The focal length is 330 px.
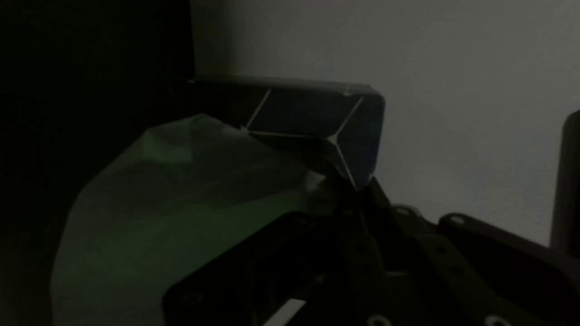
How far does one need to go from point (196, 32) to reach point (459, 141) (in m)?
0.29

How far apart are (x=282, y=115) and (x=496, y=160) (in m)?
0.24

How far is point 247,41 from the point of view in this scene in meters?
0.34

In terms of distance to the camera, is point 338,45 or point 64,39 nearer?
point 64,39

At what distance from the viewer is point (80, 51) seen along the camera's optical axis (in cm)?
25.3

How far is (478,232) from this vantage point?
0.368ft

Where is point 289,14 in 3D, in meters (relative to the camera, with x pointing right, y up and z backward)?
(-0.002, 0.143, -0.317)

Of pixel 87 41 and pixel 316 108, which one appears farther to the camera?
pixel 87 41

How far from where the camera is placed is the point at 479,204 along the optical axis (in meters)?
0.32

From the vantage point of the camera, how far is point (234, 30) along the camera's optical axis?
0.34 meters

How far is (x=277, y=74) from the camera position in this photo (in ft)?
1.12

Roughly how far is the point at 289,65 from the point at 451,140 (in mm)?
171

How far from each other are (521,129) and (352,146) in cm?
22.4

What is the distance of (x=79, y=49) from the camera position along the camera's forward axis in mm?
252

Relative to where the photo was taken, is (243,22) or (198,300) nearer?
(198,300)

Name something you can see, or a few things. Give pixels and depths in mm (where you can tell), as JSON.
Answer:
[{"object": "box", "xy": [312, 113], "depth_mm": 143}, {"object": "pale tissue", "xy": [181, 203]}]

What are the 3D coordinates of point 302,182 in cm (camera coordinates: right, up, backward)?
(0.5, -0.8, -15.3)

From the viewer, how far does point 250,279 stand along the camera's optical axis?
0.308 feet
